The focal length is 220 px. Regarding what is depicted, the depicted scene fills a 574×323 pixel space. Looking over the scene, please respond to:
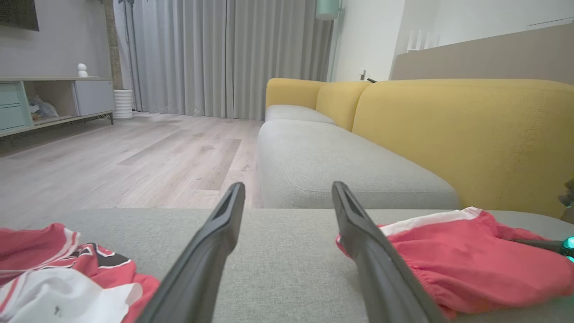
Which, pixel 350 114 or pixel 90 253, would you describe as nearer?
pixel 90 253

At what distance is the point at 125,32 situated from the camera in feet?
9.81

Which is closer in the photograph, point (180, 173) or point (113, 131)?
point (180, 173)

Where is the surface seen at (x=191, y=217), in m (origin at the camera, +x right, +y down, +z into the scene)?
(-0.151, 0.072, 0.345)

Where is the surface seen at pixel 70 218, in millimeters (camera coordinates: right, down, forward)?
(-332, 72, 321)

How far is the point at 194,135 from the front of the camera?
231.4 cm

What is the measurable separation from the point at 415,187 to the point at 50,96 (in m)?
2.84

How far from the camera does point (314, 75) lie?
3.48 m

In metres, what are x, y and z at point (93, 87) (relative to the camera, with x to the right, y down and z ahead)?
(-1.874, -0.813, 2.038)

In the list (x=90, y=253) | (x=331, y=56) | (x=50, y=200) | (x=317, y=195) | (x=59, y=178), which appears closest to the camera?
(x=90, y=253)

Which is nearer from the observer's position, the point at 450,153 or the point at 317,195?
the point at 317,195

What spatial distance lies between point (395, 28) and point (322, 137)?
4.449ft

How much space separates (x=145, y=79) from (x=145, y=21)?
2.590 ft

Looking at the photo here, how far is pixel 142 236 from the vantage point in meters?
0.29

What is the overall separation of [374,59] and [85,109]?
272.5cm

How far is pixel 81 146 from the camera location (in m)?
1.67

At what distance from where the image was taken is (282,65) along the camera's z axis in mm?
3380

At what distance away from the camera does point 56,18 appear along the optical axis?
1.92 m

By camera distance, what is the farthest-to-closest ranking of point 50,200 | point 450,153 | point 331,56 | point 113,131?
point 331,56
point 113,131
point 50,200
point 450,153

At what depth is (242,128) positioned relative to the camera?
2.88 metres

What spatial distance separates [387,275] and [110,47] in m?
3.54

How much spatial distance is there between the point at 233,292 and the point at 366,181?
1.608 feet

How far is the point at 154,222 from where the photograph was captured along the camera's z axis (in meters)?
0.32
